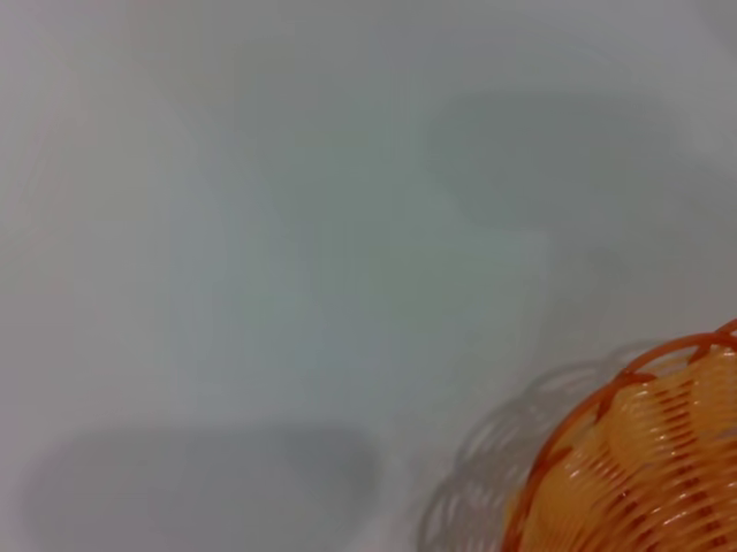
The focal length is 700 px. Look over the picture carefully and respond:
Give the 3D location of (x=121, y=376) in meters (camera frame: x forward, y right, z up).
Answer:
(0.236, -0.080, -0.033)

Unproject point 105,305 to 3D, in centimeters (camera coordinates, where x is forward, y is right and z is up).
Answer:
(24.6, -8.9, -0.9)

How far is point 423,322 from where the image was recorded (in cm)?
25.2

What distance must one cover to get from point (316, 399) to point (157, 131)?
12.5 centimetres

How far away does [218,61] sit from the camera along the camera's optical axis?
294mm

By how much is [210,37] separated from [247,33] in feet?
0.051

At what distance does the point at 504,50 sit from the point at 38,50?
195 mm

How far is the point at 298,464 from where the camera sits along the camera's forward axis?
228 millimetres

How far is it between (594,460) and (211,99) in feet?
0.646

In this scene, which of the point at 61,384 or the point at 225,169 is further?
the point at 225,169

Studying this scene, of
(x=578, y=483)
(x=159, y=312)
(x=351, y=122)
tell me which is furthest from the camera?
(x=351, y=122)

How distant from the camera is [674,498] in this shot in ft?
0.707

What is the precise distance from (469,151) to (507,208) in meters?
0.029

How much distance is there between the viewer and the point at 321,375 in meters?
0.241

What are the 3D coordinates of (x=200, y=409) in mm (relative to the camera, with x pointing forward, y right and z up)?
(233, -53, -44)

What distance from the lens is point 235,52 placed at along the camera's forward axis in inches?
11.68

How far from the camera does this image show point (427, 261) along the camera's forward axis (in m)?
0.262

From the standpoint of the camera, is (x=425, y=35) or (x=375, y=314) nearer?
(x=375, y=314)

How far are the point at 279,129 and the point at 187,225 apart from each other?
0.055 m

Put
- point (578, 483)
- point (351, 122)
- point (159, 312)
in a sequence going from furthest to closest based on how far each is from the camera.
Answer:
point (351, 122)
point (159, 312)
point (578, 483)

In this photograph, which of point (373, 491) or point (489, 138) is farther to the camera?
point (489, 138)

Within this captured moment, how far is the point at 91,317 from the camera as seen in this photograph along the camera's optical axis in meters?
0.244

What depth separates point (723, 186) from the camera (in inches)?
11.26
